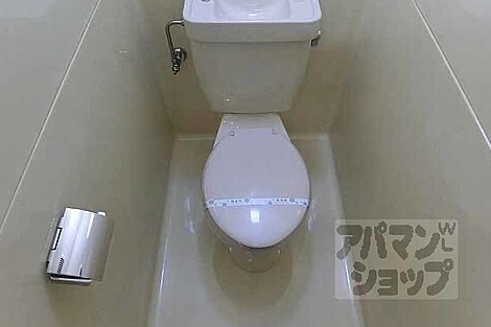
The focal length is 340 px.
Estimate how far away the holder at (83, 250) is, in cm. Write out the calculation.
Opposite edges: (85, 210), (72, 282)
Real span ≈ 14.9 cm
Apparent span = √((85 - 72)² + (282 - 210)²) = 73 px
Depth = focal length × real span / apparent span = 340 × 14.9 / 73 = 69.4 cm
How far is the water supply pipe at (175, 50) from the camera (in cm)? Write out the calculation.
Opposite edges: (172, 19), (178, 73)
Real span ≈ 19.9 cm
Apparent span = √((178 - 172)² + (73 - 19)²) = 54 px
Depth = focal length × real span / apparent span = 340 × 19.9 / 54 = 125.3 cm
